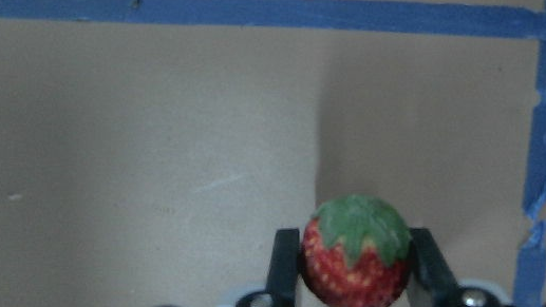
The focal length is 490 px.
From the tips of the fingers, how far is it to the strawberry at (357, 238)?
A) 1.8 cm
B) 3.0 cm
B
